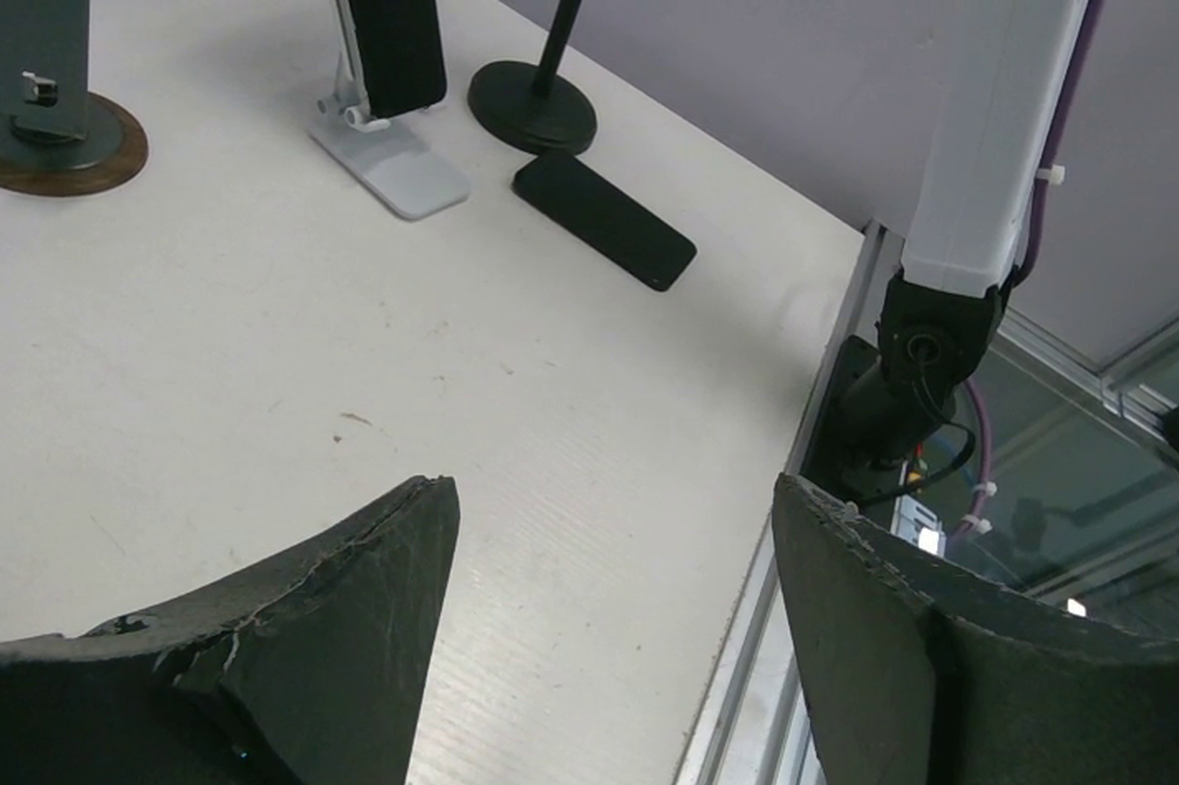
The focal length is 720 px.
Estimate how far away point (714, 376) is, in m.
0.513
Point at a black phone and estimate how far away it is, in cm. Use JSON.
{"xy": [558, 183], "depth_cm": 56.1}
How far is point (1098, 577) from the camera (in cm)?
85.2
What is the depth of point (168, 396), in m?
0.353
